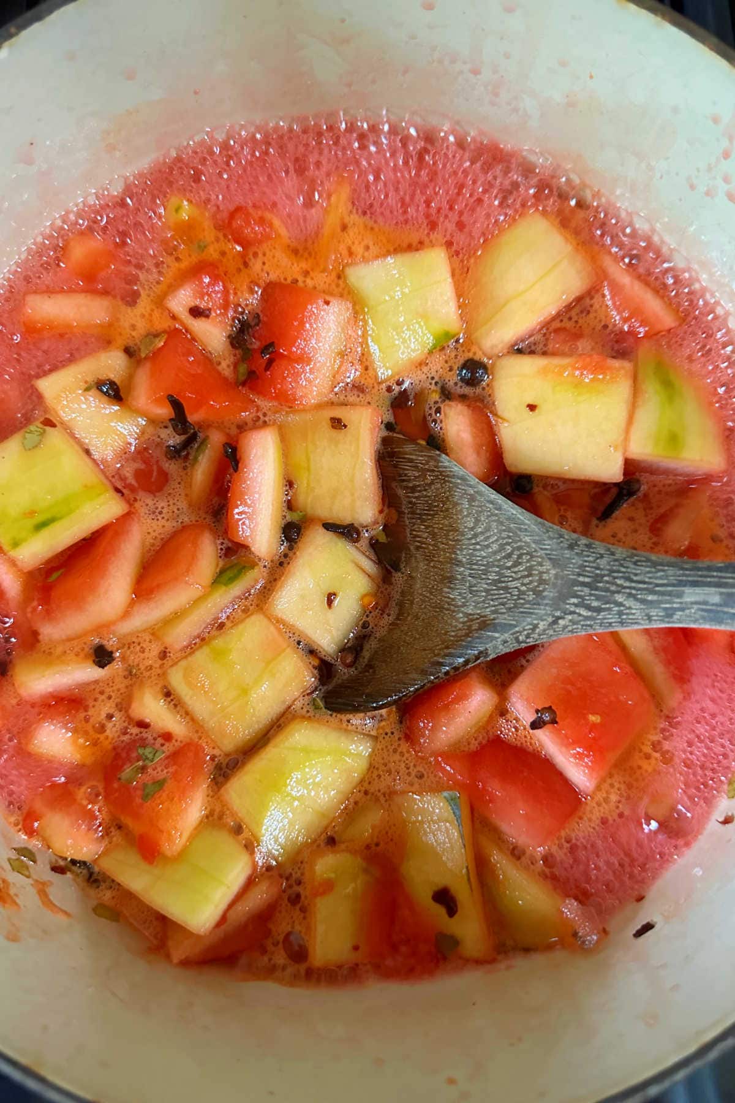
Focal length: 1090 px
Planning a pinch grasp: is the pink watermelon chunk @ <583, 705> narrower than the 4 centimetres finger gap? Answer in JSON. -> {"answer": true}
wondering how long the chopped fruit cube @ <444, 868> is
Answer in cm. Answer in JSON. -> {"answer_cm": 3.1}
